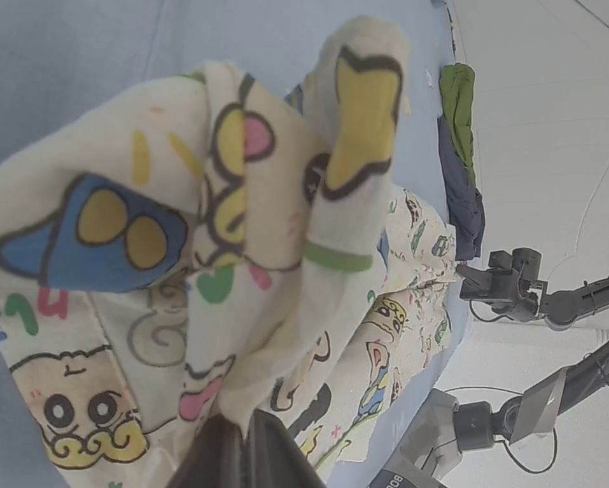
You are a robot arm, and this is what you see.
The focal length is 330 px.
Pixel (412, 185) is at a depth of 40.1 cm.
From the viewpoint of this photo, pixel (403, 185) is 36.5 cm away.
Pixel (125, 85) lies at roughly 9.1 cm from the camera.
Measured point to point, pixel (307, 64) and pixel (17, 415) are 22.2 cm apart.
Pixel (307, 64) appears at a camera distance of 19.4 cm.
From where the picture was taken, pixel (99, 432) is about 7.7 cm away.
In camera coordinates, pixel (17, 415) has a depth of 6.2 cm.
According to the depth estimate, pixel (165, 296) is 8.8 cm from the camera.
